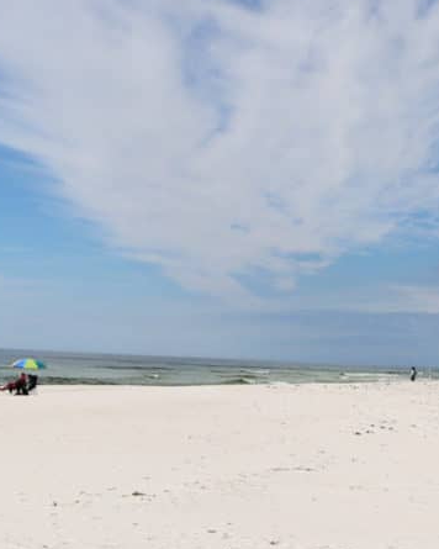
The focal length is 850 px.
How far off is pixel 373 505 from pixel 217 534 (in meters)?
3.04

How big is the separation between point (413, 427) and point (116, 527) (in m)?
13.9

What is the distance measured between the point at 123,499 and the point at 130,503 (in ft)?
1.45

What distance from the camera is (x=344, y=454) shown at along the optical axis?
18.1 metres

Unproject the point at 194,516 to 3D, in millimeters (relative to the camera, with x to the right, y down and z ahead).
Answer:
(-355, 3263, 11709)

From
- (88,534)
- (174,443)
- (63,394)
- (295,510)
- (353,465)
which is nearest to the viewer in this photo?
(88,534)

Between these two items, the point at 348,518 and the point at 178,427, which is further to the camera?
the point at 178,427

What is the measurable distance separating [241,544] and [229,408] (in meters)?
19.3

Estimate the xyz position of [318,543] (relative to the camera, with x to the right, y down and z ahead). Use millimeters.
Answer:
(1156, 3161, 10315)

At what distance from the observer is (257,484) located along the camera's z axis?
14469mm

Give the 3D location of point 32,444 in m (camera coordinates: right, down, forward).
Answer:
(-4.36, 3.96, 19.83)

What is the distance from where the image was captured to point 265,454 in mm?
18224

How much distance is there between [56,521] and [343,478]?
5.81m

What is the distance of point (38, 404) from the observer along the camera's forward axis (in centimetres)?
3162

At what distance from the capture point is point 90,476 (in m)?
15.0

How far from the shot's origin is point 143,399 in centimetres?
3506

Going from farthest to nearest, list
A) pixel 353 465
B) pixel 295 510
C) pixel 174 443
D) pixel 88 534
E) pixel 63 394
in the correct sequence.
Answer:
pixel 63 394, pixel 174 443, pixel 353 465, pixel 295 510, pixel 88 534

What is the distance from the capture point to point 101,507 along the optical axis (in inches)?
478

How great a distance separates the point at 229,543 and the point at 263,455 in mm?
7912

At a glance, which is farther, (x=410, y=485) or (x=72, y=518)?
(x=410, y=485)

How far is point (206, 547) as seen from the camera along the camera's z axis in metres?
9.97

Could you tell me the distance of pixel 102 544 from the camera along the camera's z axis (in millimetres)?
9925

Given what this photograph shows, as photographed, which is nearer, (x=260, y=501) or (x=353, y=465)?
(x=260, y=501)
